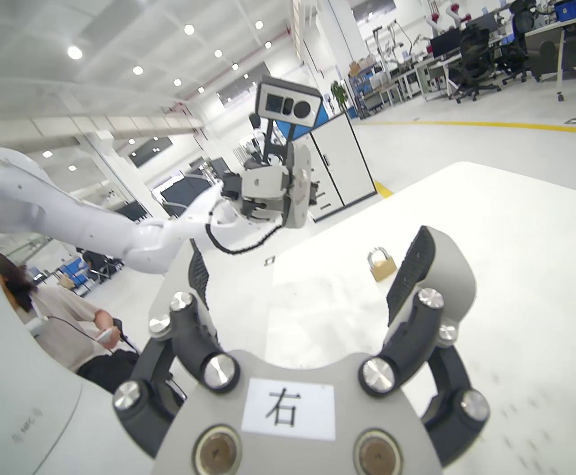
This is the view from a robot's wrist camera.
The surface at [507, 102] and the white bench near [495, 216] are 3.642 meters apart.
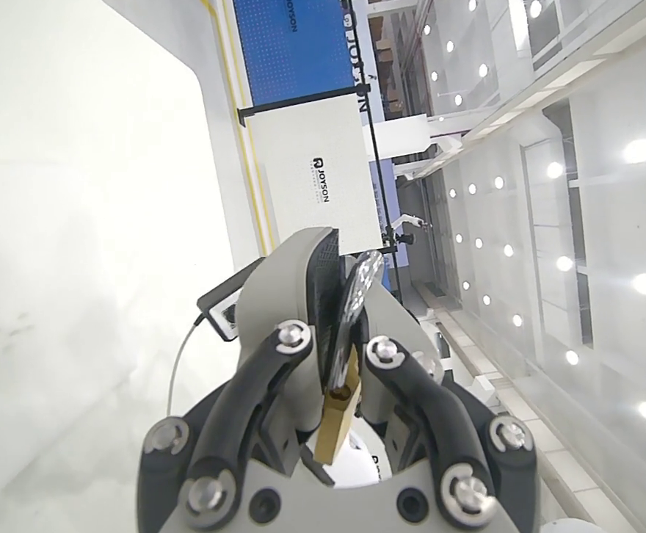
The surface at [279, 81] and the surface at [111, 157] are 3.112 meters apart.
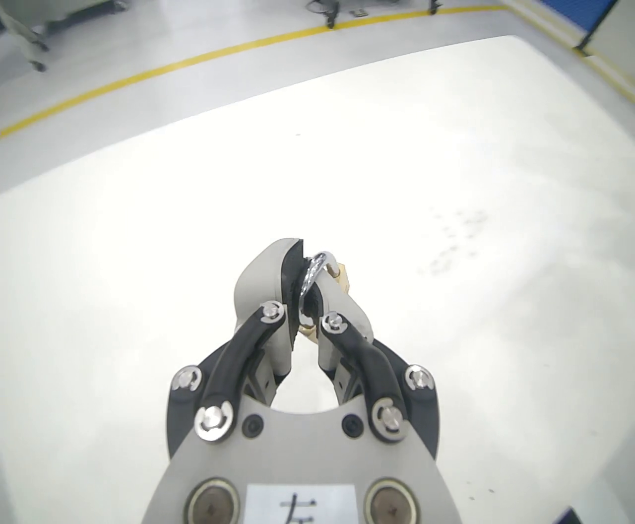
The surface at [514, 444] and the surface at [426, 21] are 2.776 meters apart.
